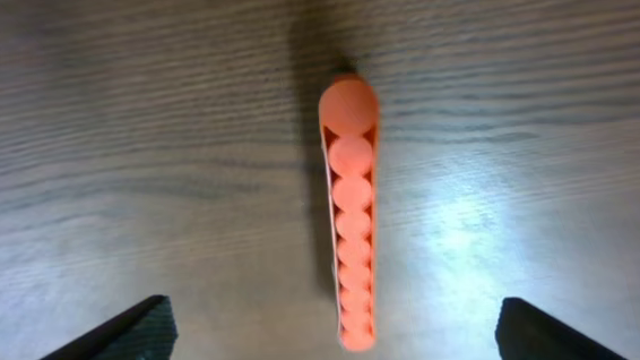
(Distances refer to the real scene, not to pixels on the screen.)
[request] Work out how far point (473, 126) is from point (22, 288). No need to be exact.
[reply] Approx. 218 mm
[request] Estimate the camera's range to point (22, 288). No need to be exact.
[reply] Approx. 178 mm
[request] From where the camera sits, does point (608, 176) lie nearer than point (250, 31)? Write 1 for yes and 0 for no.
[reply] 0
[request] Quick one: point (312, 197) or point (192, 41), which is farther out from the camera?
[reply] Point (312, 197)
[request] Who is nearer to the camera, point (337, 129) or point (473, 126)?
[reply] Point (337, 129)
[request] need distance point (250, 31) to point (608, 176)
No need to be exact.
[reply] Approx. 159 mm
